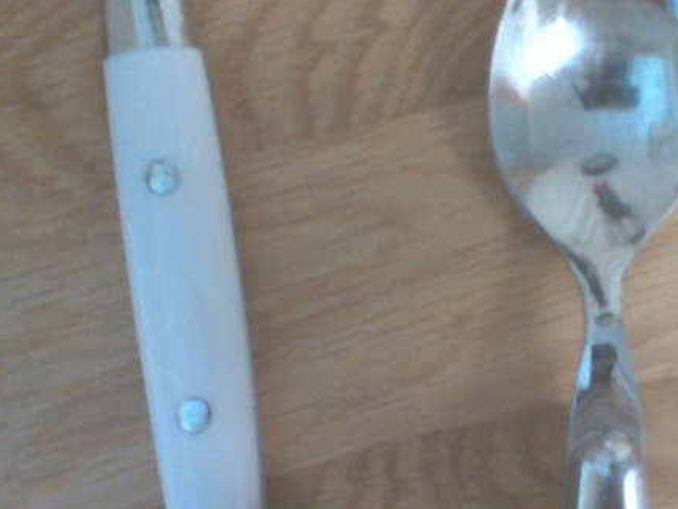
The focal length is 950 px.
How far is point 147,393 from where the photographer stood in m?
0.140

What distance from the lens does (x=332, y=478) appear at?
150 millimetres

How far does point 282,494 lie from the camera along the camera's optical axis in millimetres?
150

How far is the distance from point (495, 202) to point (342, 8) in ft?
0.131

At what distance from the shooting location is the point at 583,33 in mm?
135

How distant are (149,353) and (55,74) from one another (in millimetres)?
49

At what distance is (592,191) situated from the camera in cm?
13.8

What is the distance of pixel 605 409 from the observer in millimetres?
138

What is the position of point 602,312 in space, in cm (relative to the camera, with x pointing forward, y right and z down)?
(14.1, 3.9, 0.9)

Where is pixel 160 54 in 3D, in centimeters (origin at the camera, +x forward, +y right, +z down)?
(13.7, -2.6, -2.9)

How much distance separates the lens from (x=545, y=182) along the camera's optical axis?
14.0cm

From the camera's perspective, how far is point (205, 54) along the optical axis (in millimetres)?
144

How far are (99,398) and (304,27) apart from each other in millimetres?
67

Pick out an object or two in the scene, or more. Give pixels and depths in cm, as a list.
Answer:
- white riveted handle [180, 317]: 13.6 cm
- spoon [608, 85]: 13.5 cm

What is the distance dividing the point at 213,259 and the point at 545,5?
60 millimetres
